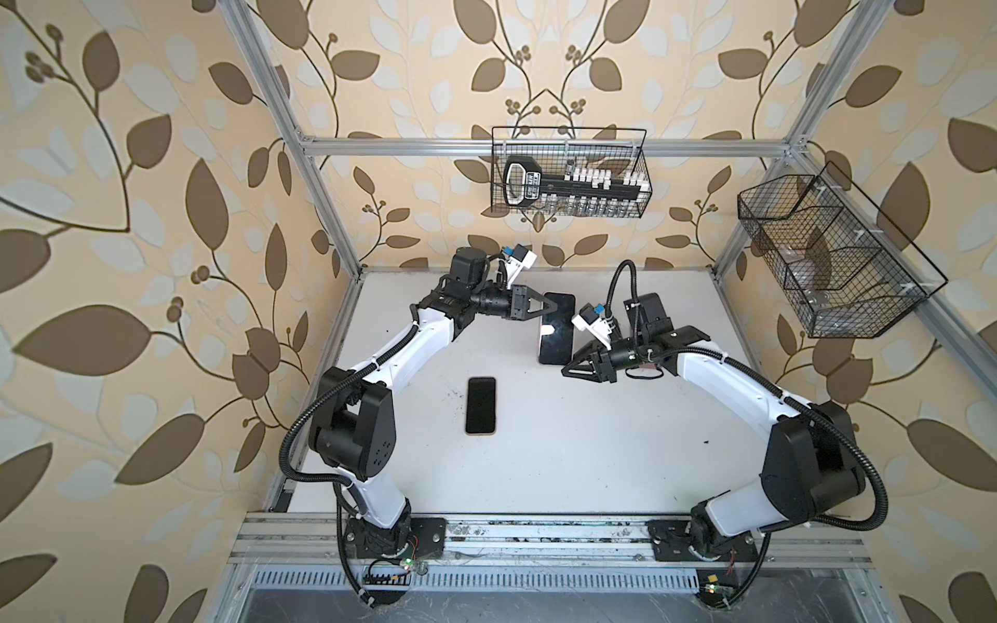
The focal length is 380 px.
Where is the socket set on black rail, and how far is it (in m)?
(599, 192), 0.852 m
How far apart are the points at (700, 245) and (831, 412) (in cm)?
83.5
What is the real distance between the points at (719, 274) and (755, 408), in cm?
86.5
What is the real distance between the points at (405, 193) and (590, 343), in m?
0.66
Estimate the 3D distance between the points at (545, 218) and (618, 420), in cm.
59.1
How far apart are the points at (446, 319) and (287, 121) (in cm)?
66.4
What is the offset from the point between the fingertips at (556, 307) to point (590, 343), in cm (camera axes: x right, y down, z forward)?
6.9, 7.2, 1.1
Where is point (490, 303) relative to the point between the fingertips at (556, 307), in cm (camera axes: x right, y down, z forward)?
-12.9, -0.7, -4.6
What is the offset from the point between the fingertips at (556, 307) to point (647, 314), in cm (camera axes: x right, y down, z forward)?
15.3, 1.2, -7.6
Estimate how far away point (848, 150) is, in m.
0.79
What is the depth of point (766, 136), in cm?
92.3
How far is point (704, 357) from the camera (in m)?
0.57
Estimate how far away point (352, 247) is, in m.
1.20
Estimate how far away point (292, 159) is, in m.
0.94
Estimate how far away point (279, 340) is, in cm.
88.6
